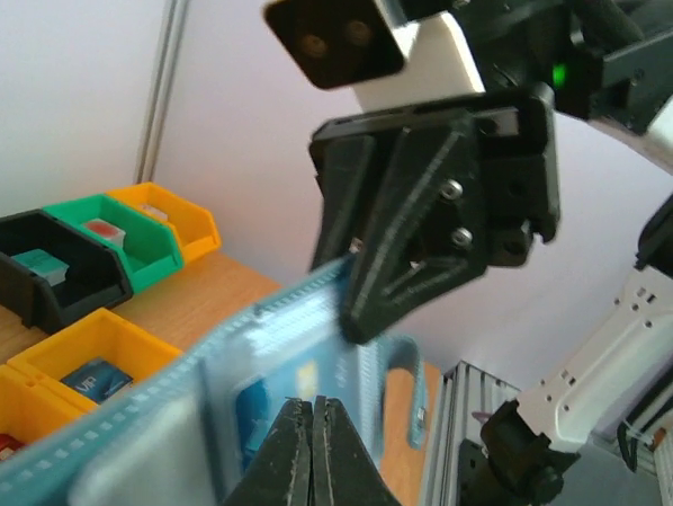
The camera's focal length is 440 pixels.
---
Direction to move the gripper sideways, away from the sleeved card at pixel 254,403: right.
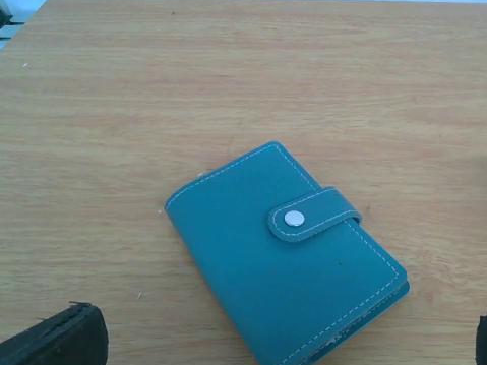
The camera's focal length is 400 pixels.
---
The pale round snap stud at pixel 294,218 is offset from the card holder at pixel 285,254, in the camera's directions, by 0.4cm to the right, 1.6cm up and 0.7cm forward.
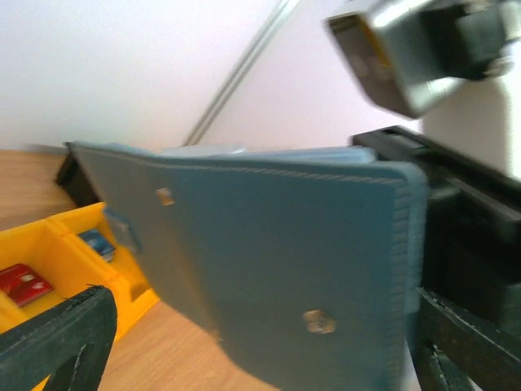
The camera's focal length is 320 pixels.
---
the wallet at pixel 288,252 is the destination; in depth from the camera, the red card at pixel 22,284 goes closer
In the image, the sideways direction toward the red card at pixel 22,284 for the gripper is left.
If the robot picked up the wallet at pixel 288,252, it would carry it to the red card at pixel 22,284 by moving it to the left in the frame.
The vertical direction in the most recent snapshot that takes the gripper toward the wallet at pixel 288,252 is up.
